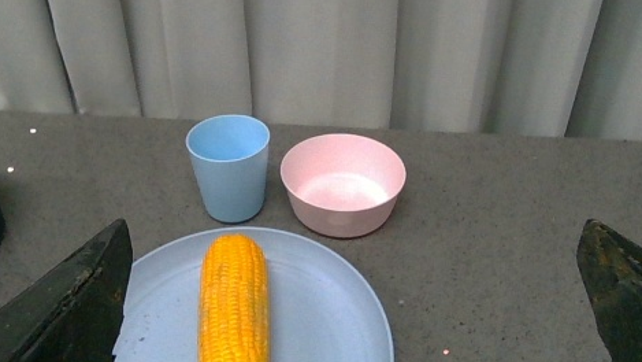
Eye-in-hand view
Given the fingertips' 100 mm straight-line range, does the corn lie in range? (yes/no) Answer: No.
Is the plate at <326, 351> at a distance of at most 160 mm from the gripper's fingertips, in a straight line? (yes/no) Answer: No.
